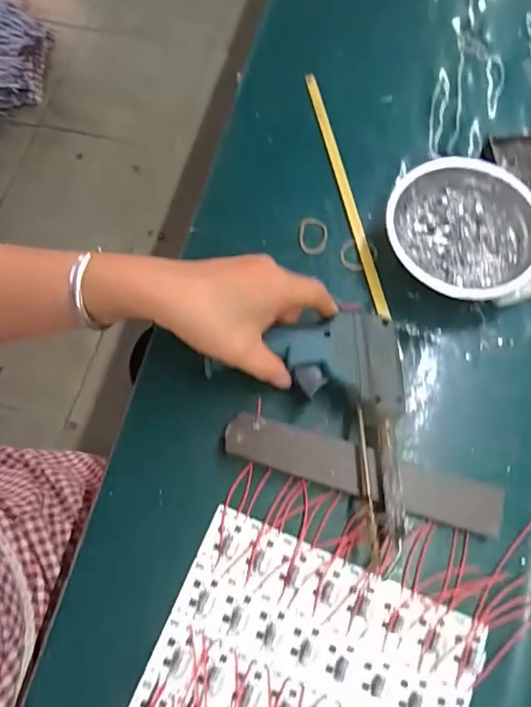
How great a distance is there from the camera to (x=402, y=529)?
323 millimetres

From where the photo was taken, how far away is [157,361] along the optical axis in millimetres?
366

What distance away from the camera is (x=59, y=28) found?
1.804 metres

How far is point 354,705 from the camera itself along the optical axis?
31.3cm

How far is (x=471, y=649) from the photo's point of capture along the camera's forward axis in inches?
12.65

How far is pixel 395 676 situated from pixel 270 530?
124mm

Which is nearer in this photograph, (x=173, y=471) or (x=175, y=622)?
(x=175, y=622)

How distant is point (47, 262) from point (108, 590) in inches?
9.73

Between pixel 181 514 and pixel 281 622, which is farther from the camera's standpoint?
pixel 181 514

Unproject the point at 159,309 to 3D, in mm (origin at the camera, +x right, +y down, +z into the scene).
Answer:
(-72, -30, 337)

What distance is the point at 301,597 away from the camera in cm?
33.6

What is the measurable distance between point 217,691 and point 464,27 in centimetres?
67.1

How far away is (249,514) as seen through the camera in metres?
0.356

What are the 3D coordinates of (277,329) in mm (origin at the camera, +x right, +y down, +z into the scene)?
(10, -18, 387)

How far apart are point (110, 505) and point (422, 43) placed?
57.6 cm

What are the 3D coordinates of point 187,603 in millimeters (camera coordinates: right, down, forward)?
(-54, 175, 335)

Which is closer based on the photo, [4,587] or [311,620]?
[311,620]

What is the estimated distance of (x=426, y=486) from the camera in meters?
0.352

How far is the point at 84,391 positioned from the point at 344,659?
1.013 metres

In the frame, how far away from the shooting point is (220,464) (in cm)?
37.3

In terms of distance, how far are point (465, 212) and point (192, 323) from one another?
272 millimetres
